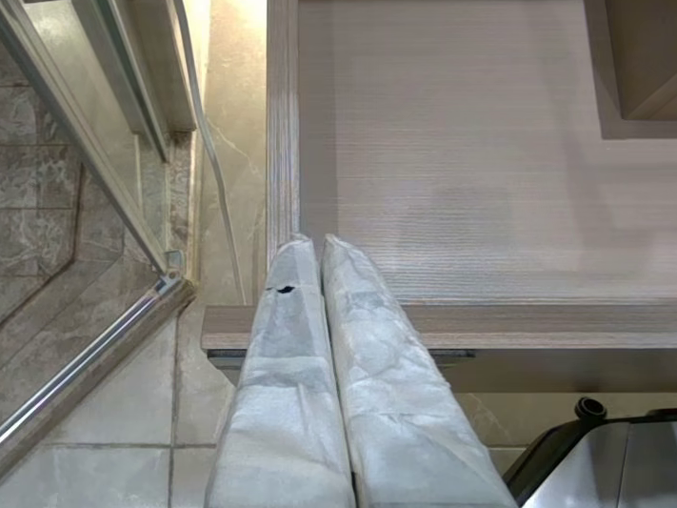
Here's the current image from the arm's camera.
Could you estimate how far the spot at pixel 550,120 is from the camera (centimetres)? approximately 46.2 centimetres
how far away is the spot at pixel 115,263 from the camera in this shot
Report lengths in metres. approximately 0.615 metres
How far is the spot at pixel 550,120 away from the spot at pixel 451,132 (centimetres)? approximately 7.0 centimetres
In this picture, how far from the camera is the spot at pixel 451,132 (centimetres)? approximately 45.4 centimetres
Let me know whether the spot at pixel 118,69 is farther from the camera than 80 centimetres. nope
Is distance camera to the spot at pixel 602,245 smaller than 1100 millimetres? yep
